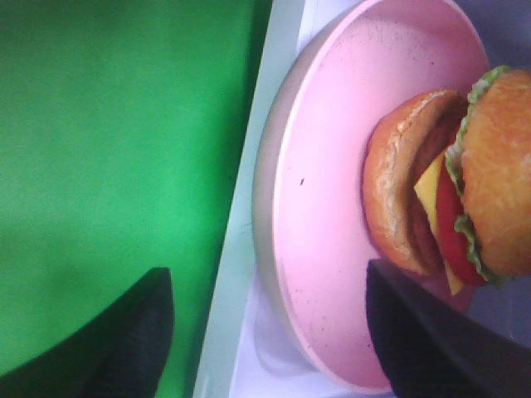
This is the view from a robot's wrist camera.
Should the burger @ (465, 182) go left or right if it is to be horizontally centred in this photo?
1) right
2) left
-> 2
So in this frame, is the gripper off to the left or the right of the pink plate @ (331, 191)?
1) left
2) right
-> 1
